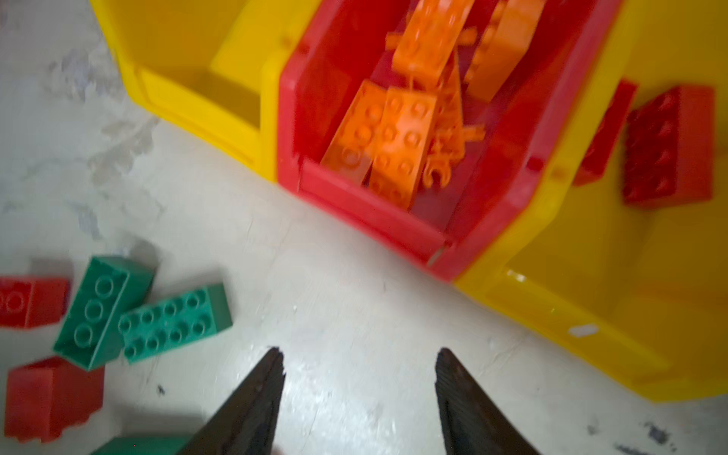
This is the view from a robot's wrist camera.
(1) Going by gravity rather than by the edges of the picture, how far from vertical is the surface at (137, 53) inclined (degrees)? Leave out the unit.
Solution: 6
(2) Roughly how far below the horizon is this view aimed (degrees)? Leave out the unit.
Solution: 84
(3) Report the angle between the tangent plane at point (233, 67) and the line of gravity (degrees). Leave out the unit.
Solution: 89
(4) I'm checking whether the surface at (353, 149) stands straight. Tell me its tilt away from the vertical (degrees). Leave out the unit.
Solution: 82
